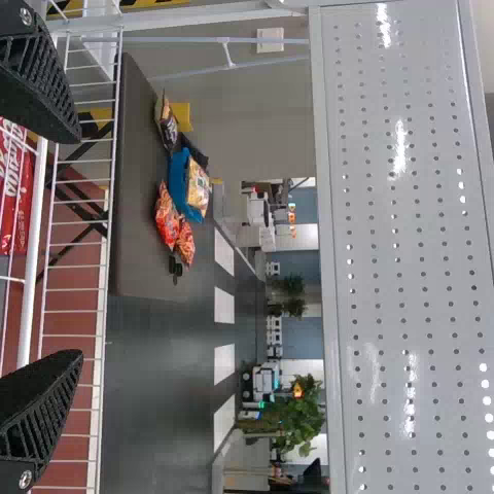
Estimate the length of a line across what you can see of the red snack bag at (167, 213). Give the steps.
True span ≈ 20.8 cm
Edge pixels: (167, 189), (167, 245)
Span in pixels = 245 − 189 = 56 px
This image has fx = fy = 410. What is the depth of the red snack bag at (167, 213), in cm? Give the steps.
Distance from the camera = focal length × true span ÷ span in pixels = 410 × 20.8 ÷ 56 = 152.3 cm
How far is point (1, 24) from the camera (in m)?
0.104
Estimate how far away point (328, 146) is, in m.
0.457
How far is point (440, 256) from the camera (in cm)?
42.4
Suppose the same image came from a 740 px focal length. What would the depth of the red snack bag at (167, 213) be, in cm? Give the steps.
Distance from the camera = focal length × true span ÷ span in pixels = 740 × 20.8 ÷ 56 = 274.9 cm
